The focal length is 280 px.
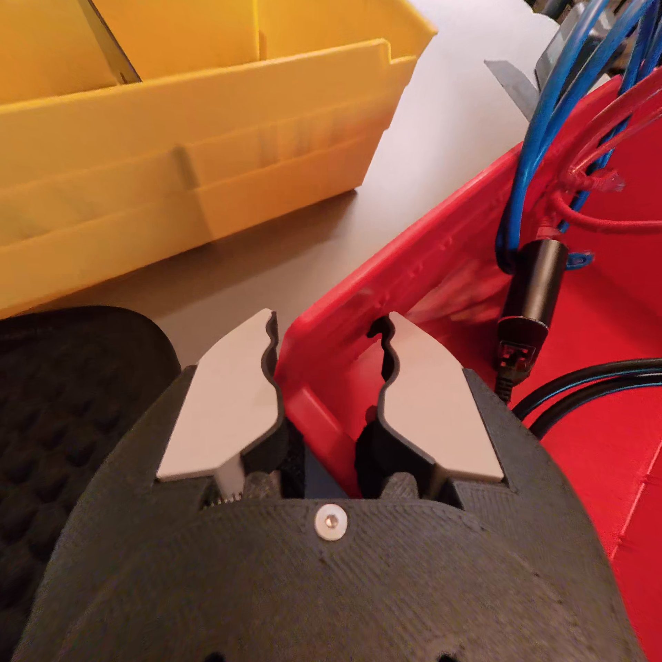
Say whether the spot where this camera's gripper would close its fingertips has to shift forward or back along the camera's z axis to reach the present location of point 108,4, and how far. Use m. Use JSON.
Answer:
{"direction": "forward", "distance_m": 0.059}

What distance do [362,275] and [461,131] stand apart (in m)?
0.301

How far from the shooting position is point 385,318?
12.1cm

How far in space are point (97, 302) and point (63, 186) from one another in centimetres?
8.1

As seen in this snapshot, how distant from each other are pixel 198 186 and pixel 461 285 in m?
0.181

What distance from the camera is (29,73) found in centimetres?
20.9

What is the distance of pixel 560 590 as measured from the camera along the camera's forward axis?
1.78 inches

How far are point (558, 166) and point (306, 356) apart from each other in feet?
0.558

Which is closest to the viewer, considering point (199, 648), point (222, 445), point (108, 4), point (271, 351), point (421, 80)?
point (199, 648)

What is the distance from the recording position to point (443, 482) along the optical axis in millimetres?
62

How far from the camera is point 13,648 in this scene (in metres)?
0.105

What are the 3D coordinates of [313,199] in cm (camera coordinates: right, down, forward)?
(-1.4, -10.1, 21.4)

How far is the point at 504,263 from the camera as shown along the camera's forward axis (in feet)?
0.504

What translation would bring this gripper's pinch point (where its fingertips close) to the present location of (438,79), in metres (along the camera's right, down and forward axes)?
(0.124, -0.281, 0.175)

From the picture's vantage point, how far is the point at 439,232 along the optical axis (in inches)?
4.53

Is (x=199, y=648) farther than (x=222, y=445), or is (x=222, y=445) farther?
(x=222, y=445)

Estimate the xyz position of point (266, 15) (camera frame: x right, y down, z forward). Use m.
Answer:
(-0.056, -0.273, 0.240)

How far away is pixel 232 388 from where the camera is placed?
83 millimetres

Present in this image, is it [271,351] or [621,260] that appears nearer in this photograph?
[271,351]

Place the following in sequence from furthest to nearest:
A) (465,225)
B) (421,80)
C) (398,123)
1. (421,80)
2. (398,123)
3. (465,225)

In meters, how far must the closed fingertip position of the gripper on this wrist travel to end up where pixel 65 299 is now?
0.163

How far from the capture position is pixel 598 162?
158mm

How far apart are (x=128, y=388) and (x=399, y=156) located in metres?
0.285

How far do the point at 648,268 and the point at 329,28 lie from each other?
0.959 feet

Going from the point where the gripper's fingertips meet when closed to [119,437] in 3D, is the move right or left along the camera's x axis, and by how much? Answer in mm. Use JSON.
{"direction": "left", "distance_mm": 102}

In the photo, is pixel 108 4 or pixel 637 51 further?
pixel 108 4

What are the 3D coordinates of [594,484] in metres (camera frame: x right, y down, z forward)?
(0.165, 0.096, 0.174)
